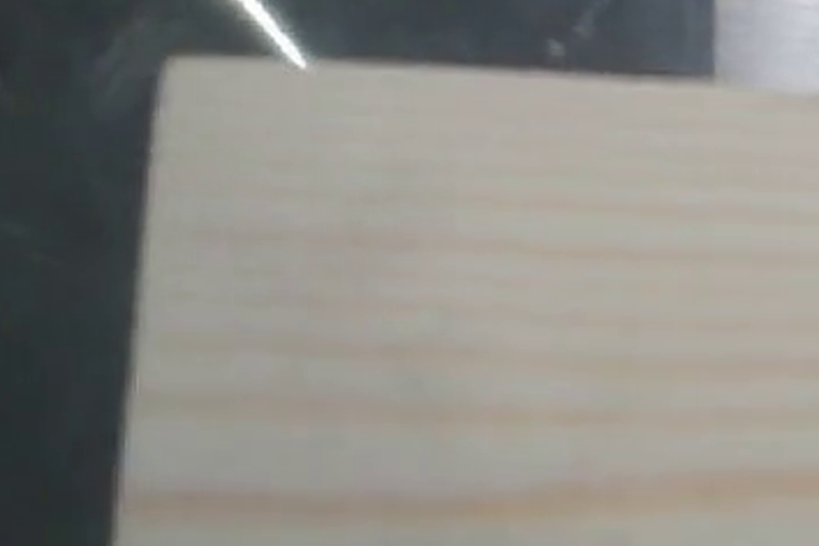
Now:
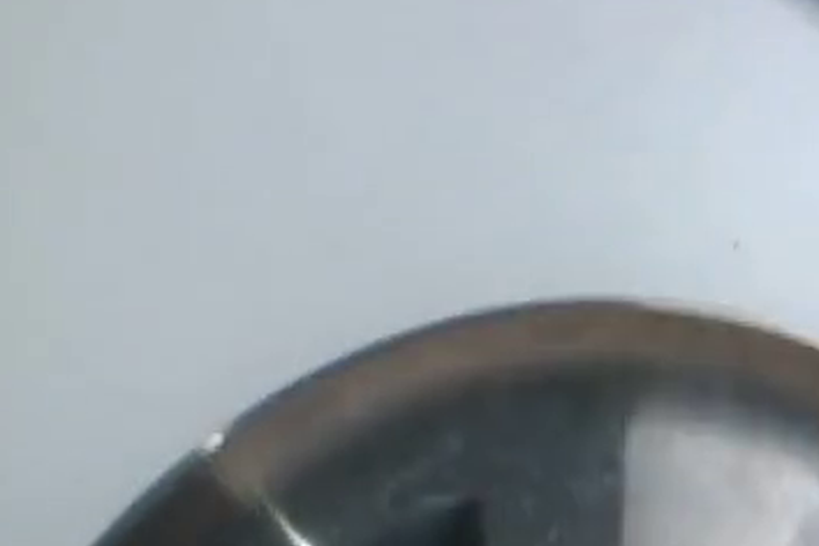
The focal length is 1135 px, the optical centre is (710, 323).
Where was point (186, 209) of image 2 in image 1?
out of view
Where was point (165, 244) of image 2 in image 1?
out of view
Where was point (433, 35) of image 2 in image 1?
out of view
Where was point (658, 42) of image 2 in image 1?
out of view
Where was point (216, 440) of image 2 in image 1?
out of view
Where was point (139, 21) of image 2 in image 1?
out of view
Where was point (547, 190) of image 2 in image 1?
out of view
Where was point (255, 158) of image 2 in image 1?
out of view
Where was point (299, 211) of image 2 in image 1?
out of view
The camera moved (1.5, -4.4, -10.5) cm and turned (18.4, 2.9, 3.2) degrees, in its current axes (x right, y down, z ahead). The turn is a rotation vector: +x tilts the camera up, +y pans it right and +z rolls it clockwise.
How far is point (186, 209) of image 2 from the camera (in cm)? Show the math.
Match in image 1: out of view, so can't triangulate
Depth ≈ 29.3 cm
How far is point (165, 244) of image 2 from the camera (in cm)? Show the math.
Match in image 1: out of view, so can't triangulate
Depth ≈ 28.8 cm
